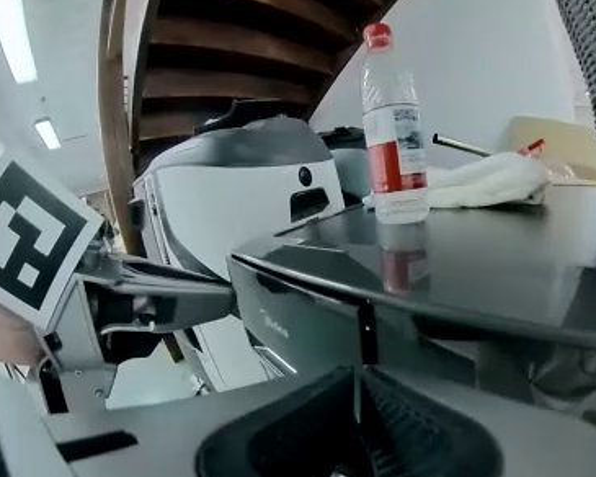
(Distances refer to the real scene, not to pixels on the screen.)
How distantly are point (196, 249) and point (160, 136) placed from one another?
1.106m

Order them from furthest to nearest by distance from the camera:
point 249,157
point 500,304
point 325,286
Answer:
point 249,157 → point 325,286 → point 500,304

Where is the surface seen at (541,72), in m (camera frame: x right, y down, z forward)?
(1.168, -0.889, 0.720)

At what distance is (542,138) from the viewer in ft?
2.601

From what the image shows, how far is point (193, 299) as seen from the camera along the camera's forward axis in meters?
0.169

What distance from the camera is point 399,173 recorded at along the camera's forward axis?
0.233 meters

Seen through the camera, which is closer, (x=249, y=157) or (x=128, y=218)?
(x=249, y=157)

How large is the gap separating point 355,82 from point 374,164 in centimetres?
162.3

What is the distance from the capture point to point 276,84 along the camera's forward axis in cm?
153.9

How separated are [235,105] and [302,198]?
0.301 metres

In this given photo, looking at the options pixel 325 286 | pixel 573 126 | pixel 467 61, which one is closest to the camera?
pixel 325 286

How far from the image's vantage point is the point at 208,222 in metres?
0.566

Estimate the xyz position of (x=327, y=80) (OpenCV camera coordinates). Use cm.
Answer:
(16.9, -114.9, 162.2)

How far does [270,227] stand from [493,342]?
1.750 feet

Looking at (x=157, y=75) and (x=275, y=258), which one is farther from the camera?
(x=157, y=75)

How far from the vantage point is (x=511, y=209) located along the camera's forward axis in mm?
214

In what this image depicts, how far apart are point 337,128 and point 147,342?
113.4 centimetres

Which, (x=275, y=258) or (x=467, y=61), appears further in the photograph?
(x=467, y=61)

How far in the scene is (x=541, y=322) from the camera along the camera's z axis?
72mm

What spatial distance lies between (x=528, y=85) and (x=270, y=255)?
1539 mm

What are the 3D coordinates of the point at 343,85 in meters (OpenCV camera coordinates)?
(0.281, -1.088, 1.571)

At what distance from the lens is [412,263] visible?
141 mm

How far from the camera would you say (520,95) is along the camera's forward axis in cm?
84.3
